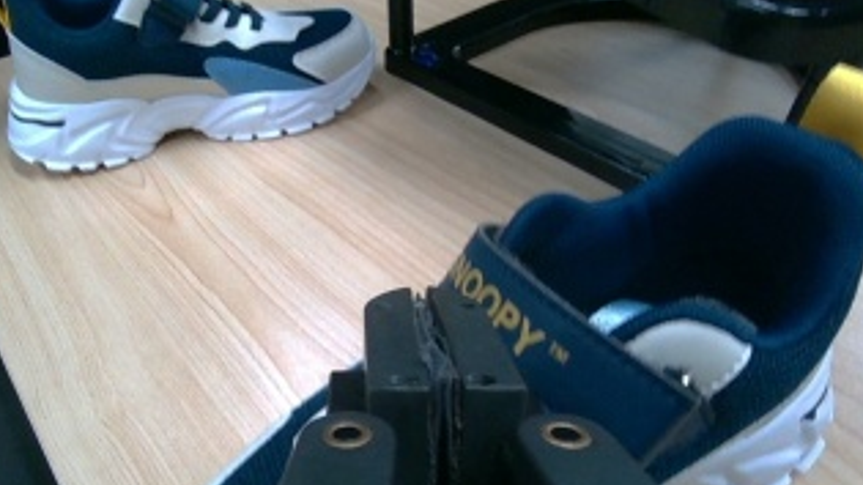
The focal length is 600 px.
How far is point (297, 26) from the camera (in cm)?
35.4
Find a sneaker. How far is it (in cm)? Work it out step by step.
Position in the image: (149, 58)
Edges: (15, 72), (368, 72)
Apparent size = 368 - 15 = 353 px
Real size ≈ 19.8 cm
Depth = focal length × real size / apparent size = 600 × 19.8 / 353 = 33.7 cm
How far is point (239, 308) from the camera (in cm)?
26.6
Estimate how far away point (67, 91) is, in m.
0.324
